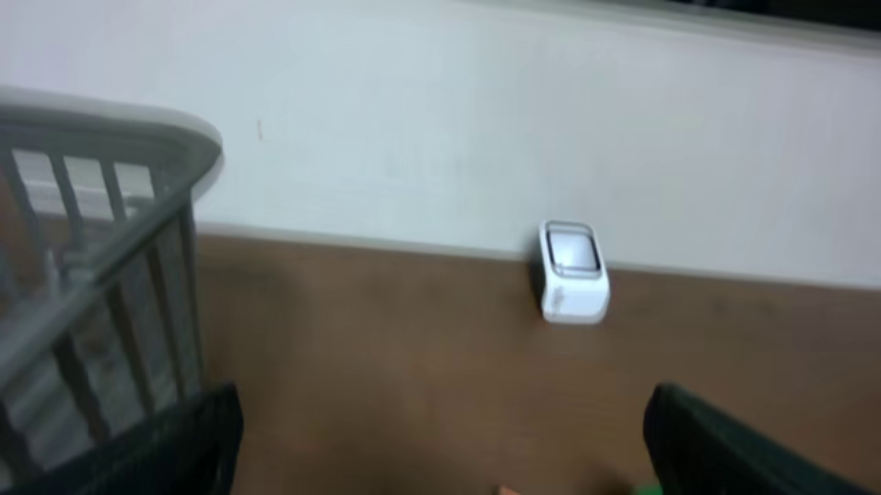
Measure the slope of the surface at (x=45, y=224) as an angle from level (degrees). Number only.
83
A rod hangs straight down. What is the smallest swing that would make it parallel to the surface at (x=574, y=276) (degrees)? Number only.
76
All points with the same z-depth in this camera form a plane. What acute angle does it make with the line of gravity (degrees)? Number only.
36
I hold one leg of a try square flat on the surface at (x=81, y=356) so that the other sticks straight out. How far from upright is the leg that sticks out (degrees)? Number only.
84
